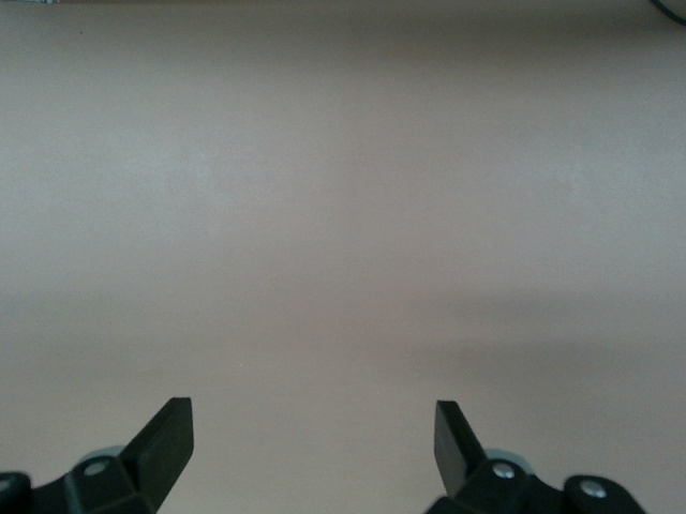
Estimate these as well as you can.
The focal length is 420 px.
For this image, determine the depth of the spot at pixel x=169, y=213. Around 556 millimeters
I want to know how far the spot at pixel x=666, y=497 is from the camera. Around 568 millimeters
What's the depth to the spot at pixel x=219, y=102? Around 540 millimeters
